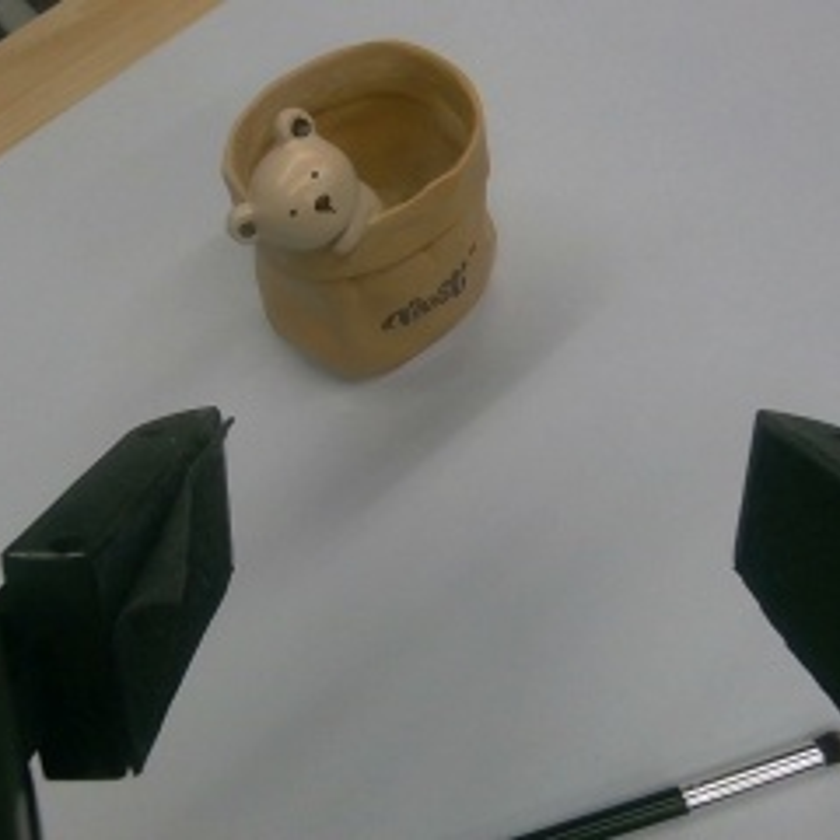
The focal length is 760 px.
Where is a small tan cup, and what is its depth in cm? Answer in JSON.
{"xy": [365, 306], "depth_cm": 23.7}
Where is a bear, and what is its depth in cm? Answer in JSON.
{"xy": [306, 208], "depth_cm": 18.8}
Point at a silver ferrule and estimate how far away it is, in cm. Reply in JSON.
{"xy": [803, 761], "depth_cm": 21.3}
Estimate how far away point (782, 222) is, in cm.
28.3
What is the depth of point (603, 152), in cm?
30.6
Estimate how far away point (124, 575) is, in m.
0.072
